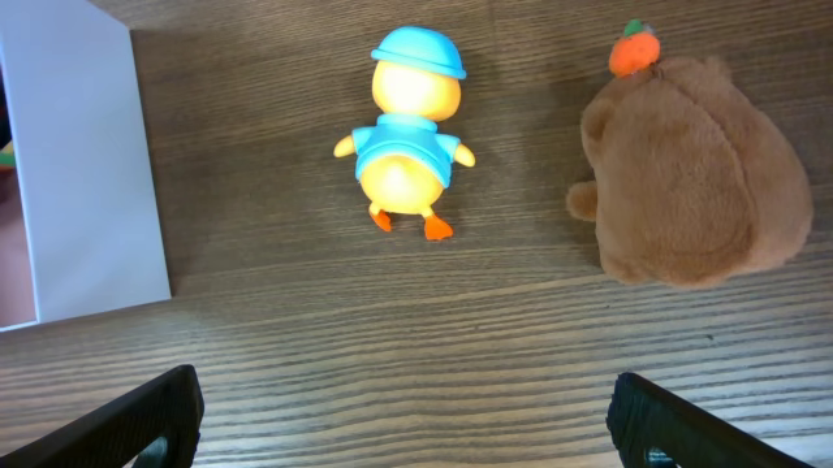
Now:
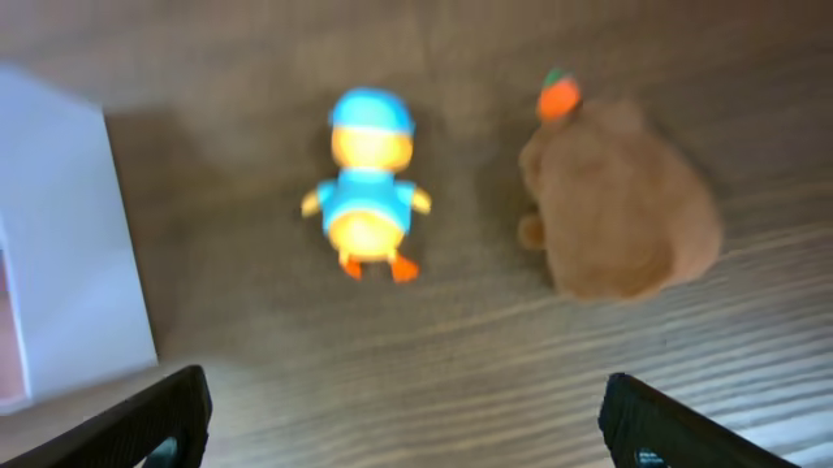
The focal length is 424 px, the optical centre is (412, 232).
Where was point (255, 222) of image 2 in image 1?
[283, 164]
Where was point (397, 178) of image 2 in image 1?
[441, 128]
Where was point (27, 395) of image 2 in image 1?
[36, 318]
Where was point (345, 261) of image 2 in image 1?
[376, 212]
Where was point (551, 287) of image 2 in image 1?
[595, 264]
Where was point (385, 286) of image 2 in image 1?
[416, 244]
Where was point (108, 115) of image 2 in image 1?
[137, 34]
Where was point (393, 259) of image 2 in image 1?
[428, 215]
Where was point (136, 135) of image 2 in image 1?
[164, 59]
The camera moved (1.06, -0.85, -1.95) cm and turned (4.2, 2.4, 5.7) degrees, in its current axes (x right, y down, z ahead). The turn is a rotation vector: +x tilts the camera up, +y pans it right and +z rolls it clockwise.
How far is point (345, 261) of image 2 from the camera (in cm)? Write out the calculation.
Match in image 1: (376, 212)
Lens distortion: small
With the camera's turn undone = (376, 212) rotated by (-4.2, -2.4, -5.7) degrees = (358, 248)
Shift in x = 358 − 345 = 13 px
Pixels from centre = 358 − 412 = -54 px
Depth = (focal length × move right − pixels from centre × move ahead) ÷ shift = (424 × 1.06 − (-54) × (-1.95)) ÷ 13 = (449.44 − 105.3) ÷ 13 = 344.14 ÷ 13 = 26.5 cm
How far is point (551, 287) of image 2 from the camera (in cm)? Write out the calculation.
Match in image 1: (595, 264)
Lens distortion: small
With the camera's turn undone = (595, 264) rotated by (-4.2, -2.4, -5.7) degrees = (579, 277)
Shift in x = 579 − 551 = 28 px
Pixels from centre = 579 − 412 = 167 px
Depth = (focal length × move right − pixels from centre × move ahead) ÷ shift = (424 × 1.06 − 167 × (-1.95)) ÷ 28 = (449.44 − (-325.65)) ÷ 28 = 775.09 ÷ 28 = 27.7 cm
